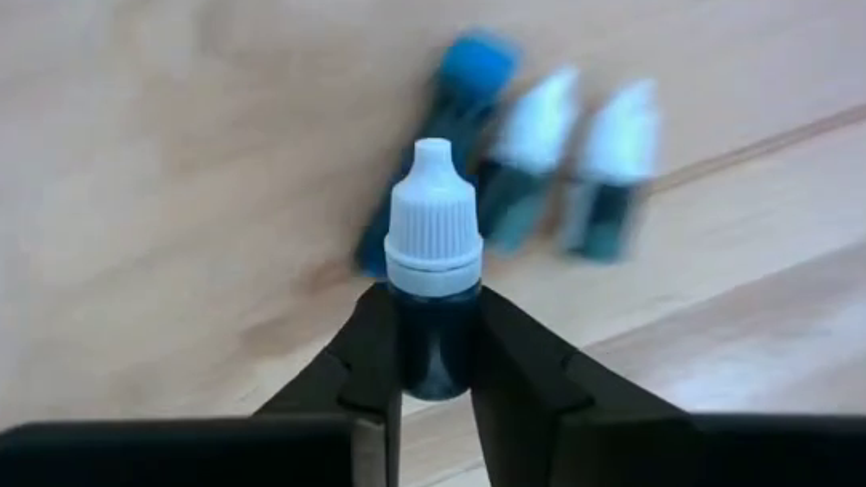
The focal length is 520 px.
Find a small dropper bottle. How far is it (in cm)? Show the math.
Position in the image: (434, 241)
Opposite edges: (433, 138), (433, 399)
Apparent size = 399 - 138 = 261 px
Real size ≈ 4.6 cm
Depth = focal length × real size / apparent size = 520 × 4.6 / 261 = 9.2 cm
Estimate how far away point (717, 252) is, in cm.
16.8
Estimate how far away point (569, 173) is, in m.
0.154
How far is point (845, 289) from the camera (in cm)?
17.8
